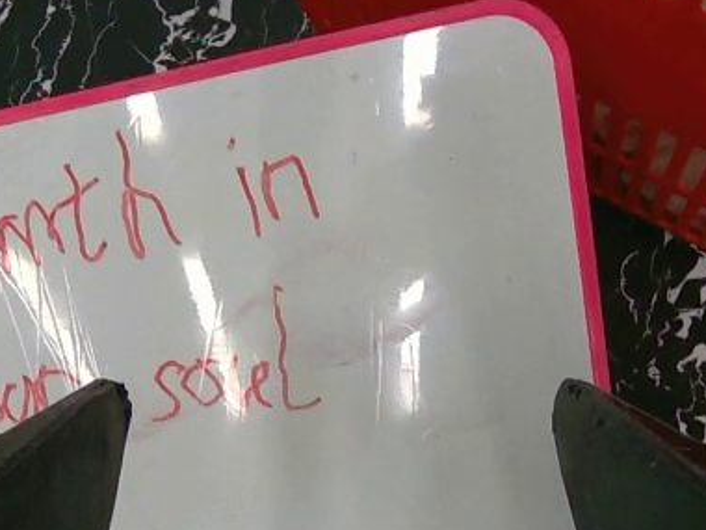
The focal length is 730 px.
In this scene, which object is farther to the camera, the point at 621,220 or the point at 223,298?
the point at 621,220

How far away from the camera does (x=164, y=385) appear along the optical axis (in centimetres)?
30.1

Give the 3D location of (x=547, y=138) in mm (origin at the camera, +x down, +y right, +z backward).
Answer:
(-44, 68, -258)

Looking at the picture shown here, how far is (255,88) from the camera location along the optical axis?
269 millimetres

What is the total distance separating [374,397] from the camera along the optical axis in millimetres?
289

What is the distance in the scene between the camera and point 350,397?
291 mm

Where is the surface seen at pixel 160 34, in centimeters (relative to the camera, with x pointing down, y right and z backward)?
(-16.4, -13.7, -52.8)

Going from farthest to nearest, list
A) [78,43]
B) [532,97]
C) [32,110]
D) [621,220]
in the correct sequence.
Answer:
1. [78,43]
2. [621,220]
3. [32,110]
4. [532,97]

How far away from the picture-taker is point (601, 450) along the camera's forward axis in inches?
4.64

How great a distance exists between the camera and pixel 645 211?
0.384 m

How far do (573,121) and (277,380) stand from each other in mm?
149

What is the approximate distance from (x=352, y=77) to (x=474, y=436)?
0.145 meters

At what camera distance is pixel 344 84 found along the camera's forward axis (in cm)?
26.4

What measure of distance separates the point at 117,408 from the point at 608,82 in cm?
24.2

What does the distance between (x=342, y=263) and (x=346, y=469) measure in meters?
0.088

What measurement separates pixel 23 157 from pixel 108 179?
1.39 inches

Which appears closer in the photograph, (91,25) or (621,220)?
(621,220)

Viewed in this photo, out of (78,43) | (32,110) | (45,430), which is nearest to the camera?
(45,430)

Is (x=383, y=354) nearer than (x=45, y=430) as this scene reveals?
No

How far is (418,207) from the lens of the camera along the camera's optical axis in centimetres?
27.0

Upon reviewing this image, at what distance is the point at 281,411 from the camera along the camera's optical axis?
29.6cm

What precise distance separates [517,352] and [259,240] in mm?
108

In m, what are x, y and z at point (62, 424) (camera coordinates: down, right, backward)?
(0.025, -0.046, -0.112)
